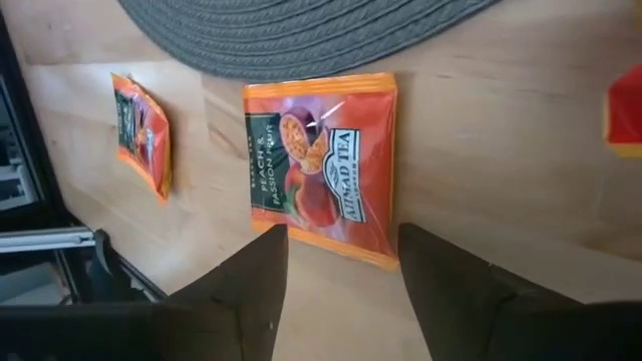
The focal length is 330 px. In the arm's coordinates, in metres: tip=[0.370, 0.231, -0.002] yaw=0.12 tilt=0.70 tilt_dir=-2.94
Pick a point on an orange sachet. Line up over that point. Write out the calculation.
Orange sachet: at (323, 165)
Where the gripper would land: (356, 232)
Gap right in the picture ≈ -0.015 m
Gap up in the picture ≈ 0.021 m
Picture right, in the arm's axes = (cos(yaw), sin(yaw)) = (cos(0.12), sin(0.12)) = (0.993, 0.120)
Picture up, in the arm's axes = (-sin(yaw), cos(yaw)) = (-0.120, 0.993)
Move = gap right × picture right + gap up × picture up = -0.015 × (0.993, 0.120) + 0.021 × (-0.120, 0.993) = (-0.017, 0.019) m
Goal = tip + move = (0.370, 0.231) + (-0.017, 0.019) = (0.353, 0.250) m
Distance to move = √((-0.017)² + 0.019²) = 0.025 m
Lined up before the move (within 0.02 m)? 0.025 ≥ 0.02, so no
